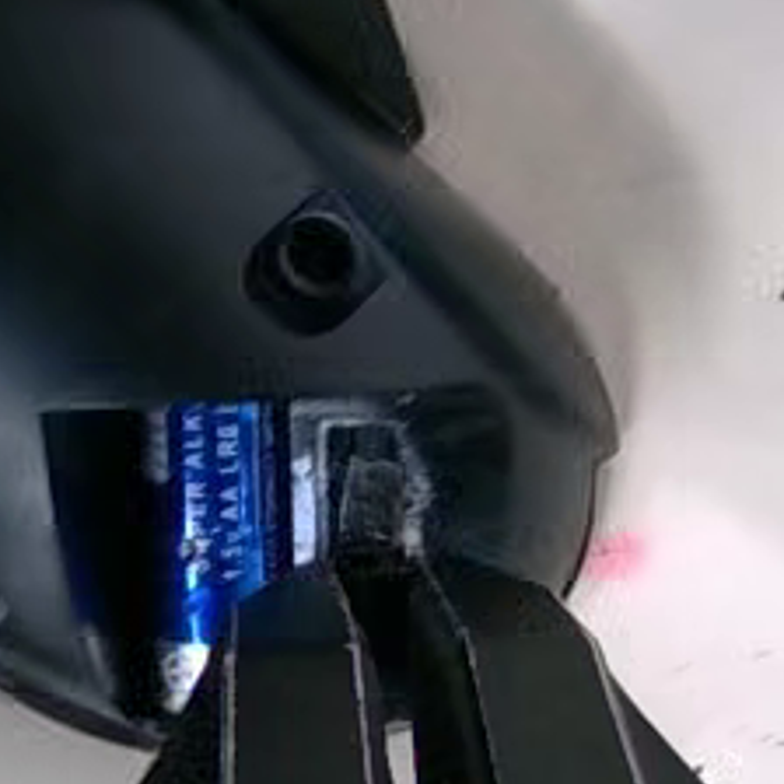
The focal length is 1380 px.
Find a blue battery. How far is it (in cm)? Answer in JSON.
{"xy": [211, 453], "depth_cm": 11.5}
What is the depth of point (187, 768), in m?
0.075
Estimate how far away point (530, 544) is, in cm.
11.9
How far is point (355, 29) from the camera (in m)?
0.105
